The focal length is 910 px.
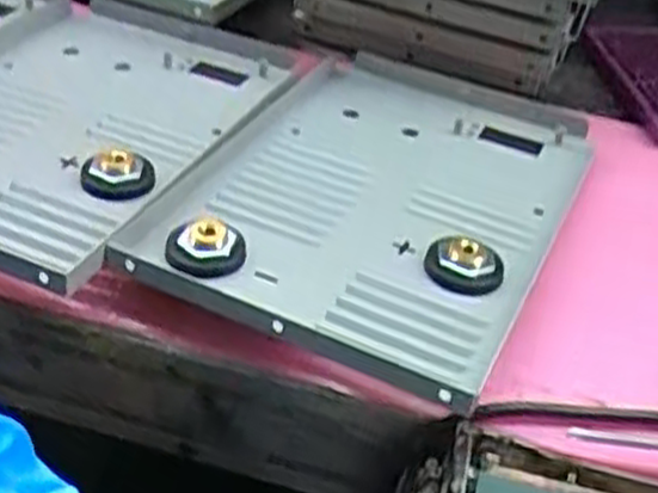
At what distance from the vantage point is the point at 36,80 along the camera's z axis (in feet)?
1.83

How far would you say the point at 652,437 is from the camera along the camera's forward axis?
393 mm

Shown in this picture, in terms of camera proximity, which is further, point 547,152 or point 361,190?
point 547,152

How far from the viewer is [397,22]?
60.9cm

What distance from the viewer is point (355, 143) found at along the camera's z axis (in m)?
0.55

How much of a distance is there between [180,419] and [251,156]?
0.500ft

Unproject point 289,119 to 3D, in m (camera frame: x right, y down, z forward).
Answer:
(-0.024, -0.076, 0.545)

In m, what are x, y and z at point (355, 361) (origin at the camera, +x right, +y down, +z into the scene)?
(0.011, 0.048, 0.384)

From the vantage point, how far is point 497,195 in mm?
519

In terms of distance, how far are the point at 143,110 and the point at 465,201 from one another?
0.20 m

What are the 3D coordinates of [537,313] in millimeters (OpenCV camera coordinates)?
(145, 47, 640)

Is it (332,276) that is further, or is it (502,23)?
(502,23)

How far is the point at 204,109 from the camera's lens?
55.1 centimetres

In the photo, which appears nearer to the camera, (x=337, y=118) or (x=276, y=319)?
(x=276, y=319)

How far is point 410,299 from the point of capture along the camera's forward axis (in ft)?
1.42

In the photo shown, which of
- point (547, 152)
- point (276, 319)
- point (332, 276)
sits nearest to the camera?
point (276, 319)

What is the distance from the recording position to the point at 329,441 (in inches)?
16.95

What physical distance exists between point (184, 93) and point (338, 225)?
0.495 feet

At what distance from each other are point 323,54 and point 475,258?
9.57 inches

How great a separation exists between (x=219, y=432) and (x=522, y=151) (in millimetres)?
253

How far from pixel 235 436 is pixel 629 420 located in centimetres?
18.5

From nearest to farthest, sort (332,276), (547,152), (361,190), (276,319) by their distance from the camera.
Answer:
1. (276,319)
2. (332,276)
3. (361,190)
4. (547,152)

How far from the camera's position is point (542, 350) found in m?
0.65
